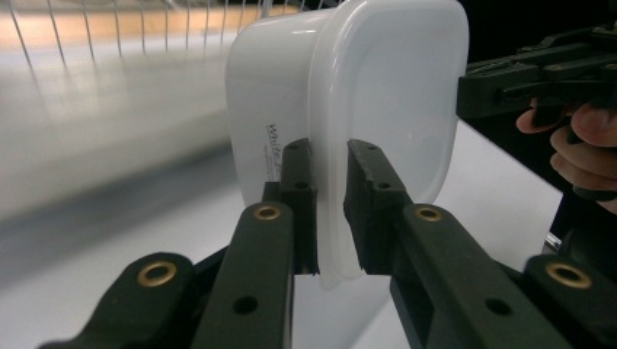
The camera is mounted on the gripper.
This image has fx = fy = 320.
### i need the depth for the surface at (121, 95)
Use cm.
From where the picture was taken, the surface at (121, 95) is about 30 centimeters away.

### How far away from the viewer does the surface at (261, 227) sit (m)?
The range from the camera to the surface at (261, 227) is 0.07 meters.

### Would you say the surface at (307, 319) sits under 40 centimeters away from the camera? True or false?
true

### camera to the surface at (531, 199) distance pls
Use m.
The surface at (531, 199) is at a depth of 0.45 meters.

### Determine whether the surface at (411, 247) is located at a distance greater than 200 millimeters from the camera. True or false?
false

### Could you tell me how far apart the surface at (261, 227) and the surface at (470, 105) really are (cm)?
Between the surface at (261, 227) and the surface at (470, 105), the distance is 17 centimeters.

